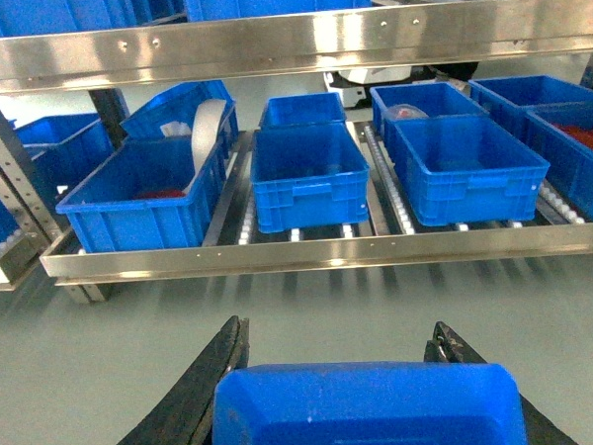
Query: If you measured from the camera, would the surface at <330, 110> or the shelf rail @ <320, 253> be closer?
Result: The shelf rail @ <320, 253> is closer to the camera.
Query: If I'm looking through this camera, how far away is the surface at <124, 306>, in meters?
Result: It's roughly 1.461m from the lens.
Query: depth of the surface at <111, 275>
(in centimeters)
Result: 115.3cm or so.
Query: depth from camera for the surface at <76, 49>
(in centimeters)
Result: About 75.2cm.
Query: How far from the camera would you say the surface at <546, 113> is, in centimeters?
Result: Approximately 137.9cm.
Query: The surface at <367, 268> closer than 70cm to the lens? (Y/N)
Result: N
